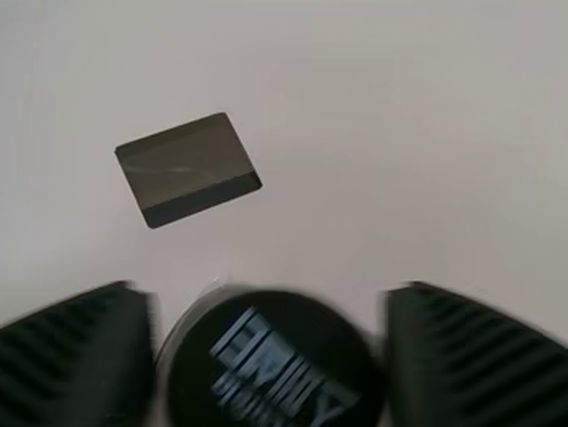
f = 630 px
The camera sees the surface at 154,214 at a depth of 31.1 cm.
The surface at 432,215 is at a depth of 32.4 cm.
The surface at 411,196 lies at roughly 32.8 cm from the camera.
The surface at 117,236 has a depth from the camera of 30.4 cm.
Seen from the camera, the surface at 307,259 lies at a depth of 30.7 cm.
Taking depth into account, the surface at 87,126 and the surface at 307,259 are 13.4 cm apart.
In the real scene, the surface at 432,215 and the surface at 117,236 are separated by 15.9 cm, point to point.
